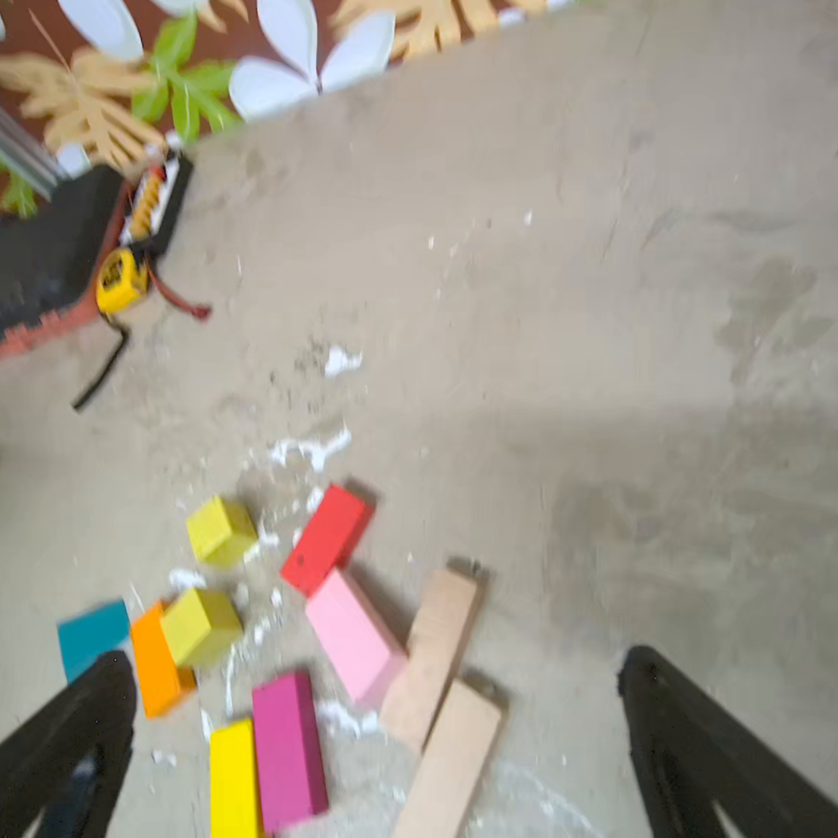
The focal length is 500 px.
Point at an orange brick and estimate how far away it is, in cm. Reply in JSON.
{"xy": [164, 681], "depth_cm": 29.8}
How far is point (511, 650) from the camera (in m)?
0.241
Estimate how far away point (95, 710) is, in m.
0.082
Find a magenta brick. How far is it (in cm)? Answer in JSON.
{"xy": [285, 720], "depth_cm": 26.0}
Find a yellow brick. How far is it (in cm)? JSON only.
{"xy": [222, 529], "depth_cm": 31.0}
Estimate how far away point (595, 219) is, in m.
0.322
